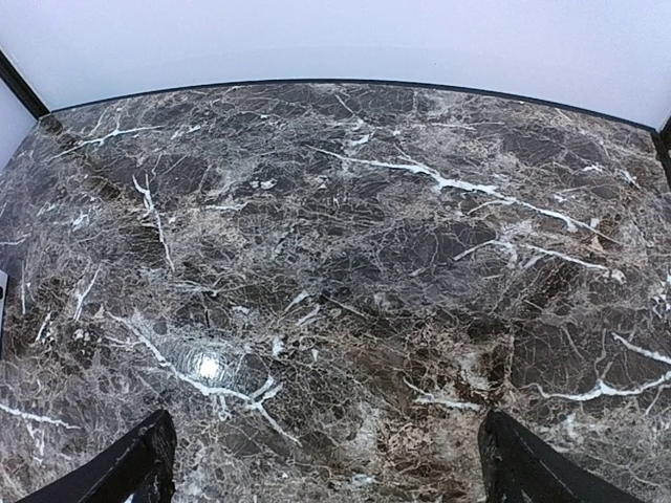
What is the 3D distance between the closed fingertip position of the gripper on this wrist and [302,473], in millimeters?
170

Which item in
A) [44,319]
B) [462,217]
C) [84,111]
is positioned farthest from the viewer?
[84,111]

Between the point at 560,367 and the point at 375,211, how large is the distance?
0.206 metres

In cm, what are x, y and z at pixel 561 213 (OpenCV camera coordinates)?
(22.0, -3.7, 28.6)

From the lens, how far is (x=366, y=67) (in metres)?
0.421

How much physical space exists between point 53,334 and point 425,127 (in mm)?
470

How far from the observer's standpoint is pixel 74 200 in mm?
410

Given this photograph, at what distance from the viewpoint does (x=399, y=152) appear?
0.346 meters

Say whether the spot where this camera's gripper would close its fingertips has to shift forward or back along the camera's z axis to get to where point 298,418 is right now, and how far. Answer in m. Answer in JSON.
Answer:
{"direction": "forward", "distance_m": 0.151}

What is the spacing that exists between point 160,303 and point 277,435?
16.3cm

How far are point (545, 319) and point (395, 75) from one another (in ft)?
1.123

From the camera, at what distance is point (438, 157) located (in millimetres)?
336

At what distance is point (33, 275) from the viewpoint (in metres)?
0.363

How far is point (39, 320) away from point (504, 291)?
1.610 feet

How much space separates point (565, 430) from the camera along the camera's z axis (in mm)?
203

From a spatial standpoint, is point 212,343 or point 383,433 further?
point 212,343

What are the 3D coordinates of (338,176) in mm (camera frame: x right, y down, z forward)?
(12, -74, 344)

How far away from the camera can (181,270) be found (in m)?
0.323

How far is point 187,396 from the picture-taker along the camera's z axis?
10.42 inches

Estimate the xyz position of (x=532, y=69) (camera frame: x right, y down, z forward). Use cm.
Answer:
(25.3, -22.4, 35.1)

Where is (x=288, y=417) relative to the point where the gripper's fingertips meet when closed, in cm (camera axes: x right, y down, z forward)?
(-2.8, 7.0, 15.3)

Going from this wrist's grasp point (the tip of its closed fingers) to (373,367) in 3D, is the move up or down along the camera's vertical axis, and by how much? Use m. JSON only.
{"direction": "down", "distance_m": 0.033}

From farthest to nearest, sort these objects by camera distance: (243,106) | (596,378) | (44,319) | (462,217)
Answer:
(243,106) > (44,319) > (462,217) > (596,378)

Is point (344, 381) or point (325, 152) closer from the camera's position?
point (344, 381)

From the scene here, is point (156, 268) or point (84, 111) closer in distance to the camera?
point (156, 268)

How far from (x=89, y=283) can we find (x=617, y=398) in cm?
51.5

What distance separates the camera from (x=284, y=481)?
8.79 inches
